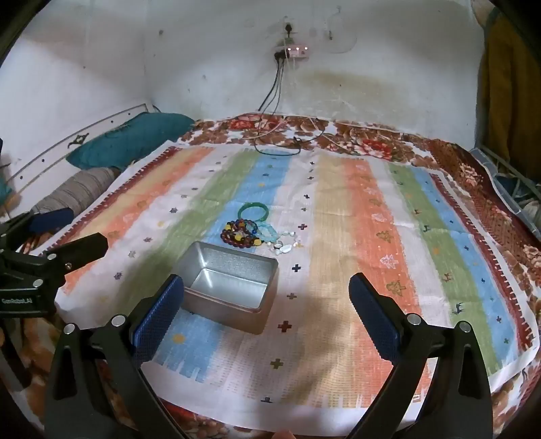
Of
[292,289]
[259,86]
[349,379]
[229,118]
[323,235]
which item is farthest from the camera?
[229,118]

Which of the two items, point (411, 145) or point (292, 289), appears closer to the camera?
point (292, 289)

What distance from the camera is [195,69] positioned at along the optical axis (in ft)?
3.058

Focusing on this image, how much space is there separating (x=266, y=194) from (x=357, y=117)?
2.510 feet

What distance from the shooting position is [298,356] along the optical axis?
0.227m

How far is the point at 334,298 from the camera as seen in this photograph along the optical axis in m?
0.302

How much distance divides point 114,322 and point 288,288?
28.9 cm

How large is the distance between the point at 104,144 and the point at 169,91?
594mm

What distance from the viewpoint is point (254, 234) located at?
1.355 feet

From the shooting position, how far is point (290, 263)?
14.39 inches

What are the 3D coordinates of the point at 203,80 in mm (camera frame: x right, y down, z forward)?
(-391, -823, 970)

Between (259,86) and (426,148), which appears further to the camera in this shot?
(259,86)

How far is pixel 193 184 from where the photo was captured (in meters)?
0.609

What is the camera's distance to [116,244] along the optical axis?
1.280 feet

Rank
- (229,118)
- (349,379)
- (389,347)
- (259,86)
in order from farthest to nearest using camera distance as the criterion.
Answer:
(229,118)
(259,86)
(349,379)
(389,347)

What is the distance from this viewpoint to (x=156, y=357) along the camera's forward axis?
208 millimetres

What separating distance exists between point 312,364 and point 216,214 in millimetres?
386

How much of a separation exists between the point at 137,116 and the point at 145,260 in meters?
1.109

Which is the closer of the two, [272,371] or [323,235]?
[272,371]

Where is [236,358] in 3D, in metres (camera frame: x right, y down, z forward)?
(-0.043, 0.178, 0.225)

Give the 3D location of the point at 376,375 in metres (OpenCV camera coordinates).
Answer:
(0.143, 0.207, 0.194)

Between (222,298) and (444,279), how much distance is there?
431mm

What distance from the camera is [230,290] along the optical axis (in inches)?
12.61
